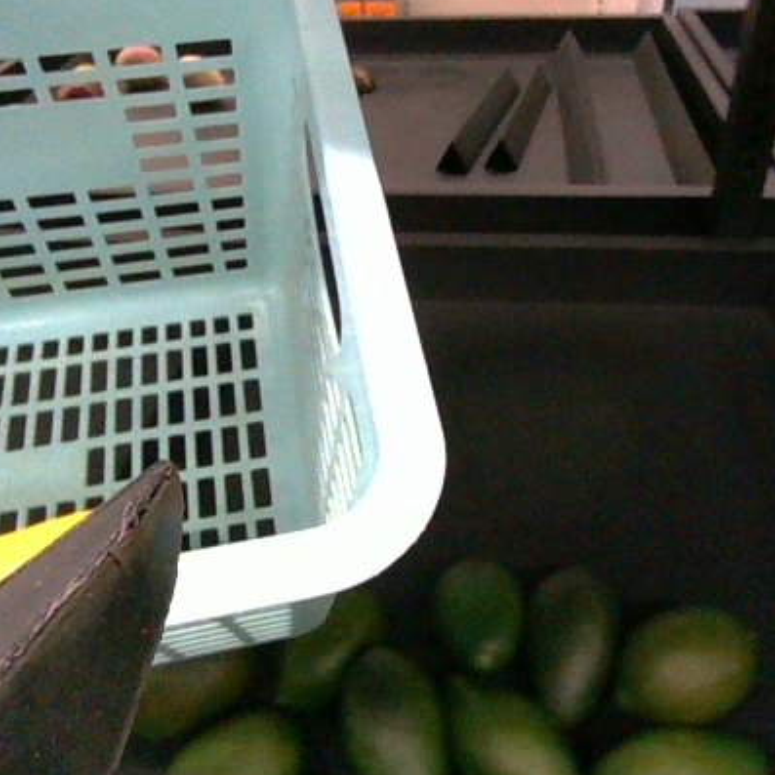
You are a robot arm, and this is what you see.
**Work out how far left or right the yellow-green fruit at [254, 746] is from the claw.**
Just about 97 millimeters left.

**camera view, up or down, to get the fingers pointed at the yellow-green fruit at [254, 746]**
Down, in the image.

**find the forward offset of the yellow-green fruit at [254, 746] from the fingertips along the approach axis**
Around 146 millimeters forward.

